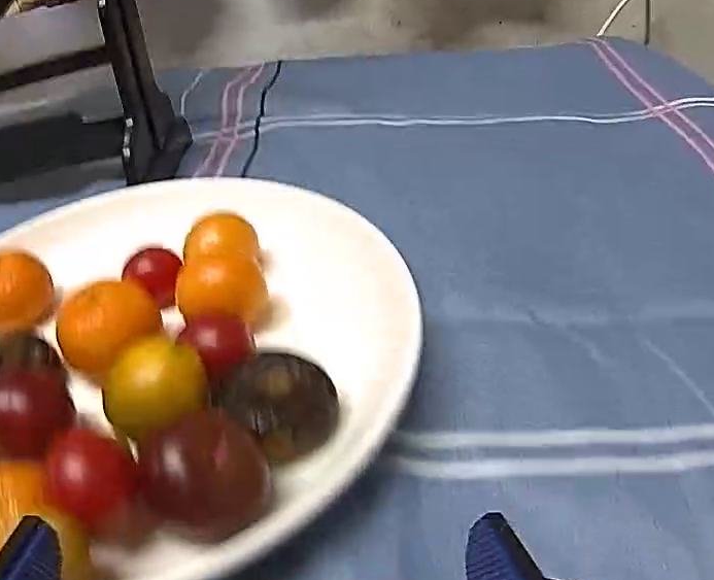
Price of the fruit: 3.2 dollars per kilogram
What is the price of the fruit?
3.2 dollars per kilogram

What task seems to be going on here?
Picking up small round fruit

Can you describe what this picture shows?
A gripper's two fingertips are at the bottom edge of the view, near a dish of small round red, orange, yellow and dark fruit on a table covered with a striped cloth.

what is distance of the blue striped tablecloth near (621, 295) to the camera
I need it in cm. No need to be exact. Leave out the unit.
28

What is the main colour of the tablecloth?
Blue

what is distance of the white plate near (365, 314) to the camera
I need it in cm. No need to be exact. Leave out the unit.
26

